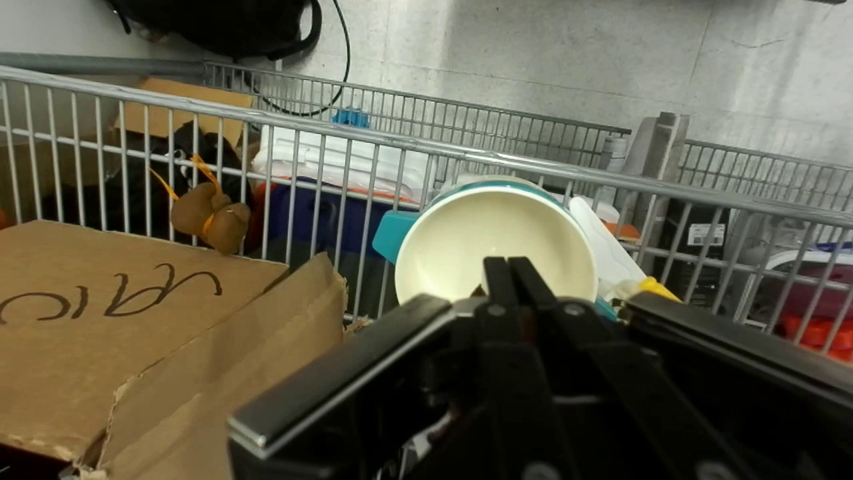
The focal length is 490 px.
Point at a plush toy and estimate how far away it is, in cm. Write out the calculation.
Position in the image: (211, 219)
Opposite edges: (176, 229), (220, 185)
Span in the image = √((220 − 176)² + (229 − 185)²) = 62 px
Physical span ≈ 4.7 cm
Distance from the camera = focal length × physical span ÷ span in the image = 490 × 4.7 ÷ 62 = 37.1 cm
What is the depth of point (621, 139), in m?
0.862
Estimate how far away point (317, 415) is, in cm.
8.9
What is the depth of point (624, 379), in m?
0.093
